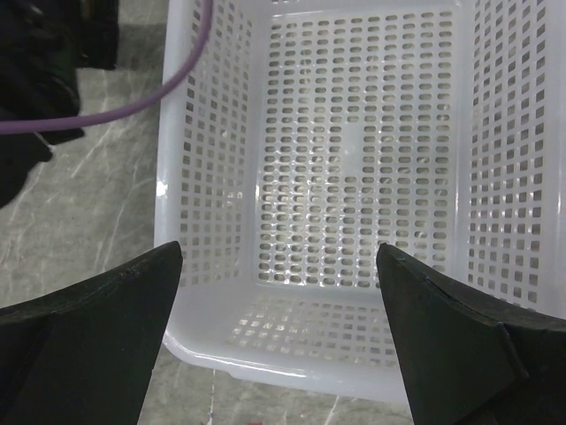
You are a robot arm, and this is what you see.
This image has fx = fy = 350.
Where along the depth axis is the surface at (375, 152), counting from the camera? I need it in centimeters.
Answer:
~31.9 centimeters
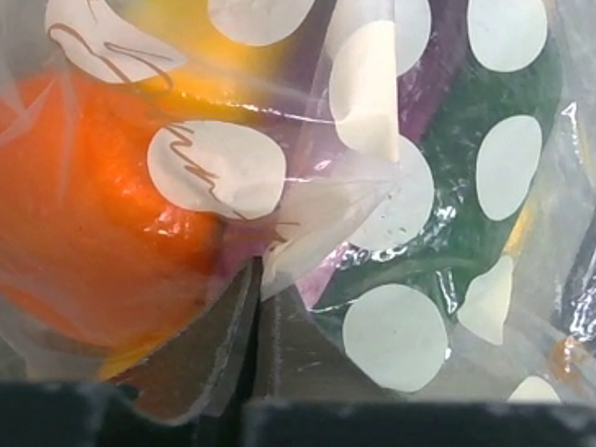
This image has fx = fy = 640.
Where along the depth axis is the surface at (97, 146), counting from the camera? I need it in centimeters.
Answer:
~14.2 centimeters
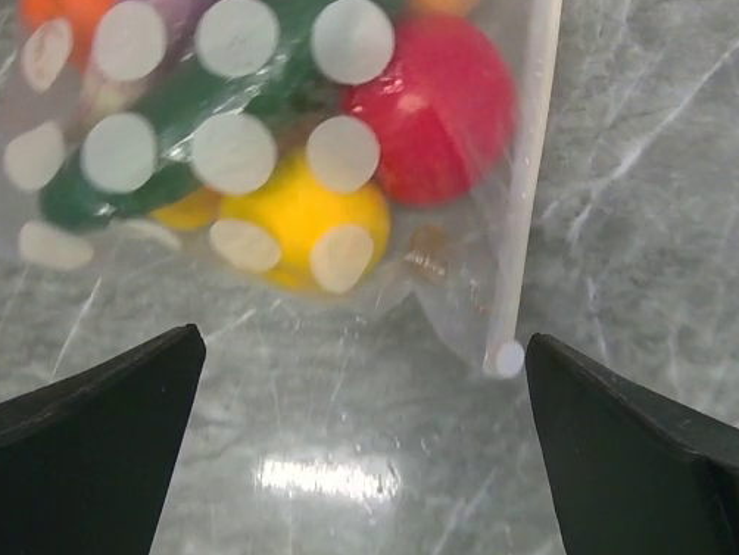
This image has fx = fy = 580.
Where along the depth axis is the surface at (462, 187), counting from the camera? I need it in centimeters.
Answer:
~24.0 centimeters
